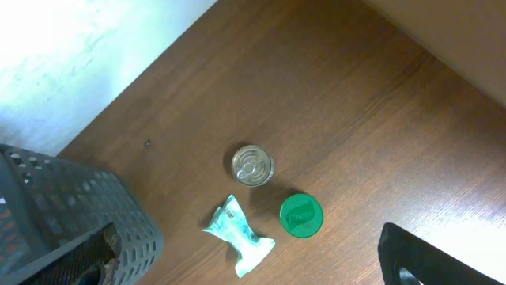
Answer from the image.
Lateral shift needed to align the end effector with the green-lidded jar @ (x=301, y=213)? No need to be exact. Tell me briefly.
About 0.08m to the right, I think.
How far away is the metal can @ (x=251, y=161) from the hand's fingertips? No need to be exact. Answer in a sentence.
That's about 0.38m.
How far to go forward till I'm level with the green-lidded jar @ (x=301, y=213)? No need to be exact. Answer in a sentence.
I'd say 0.24m.
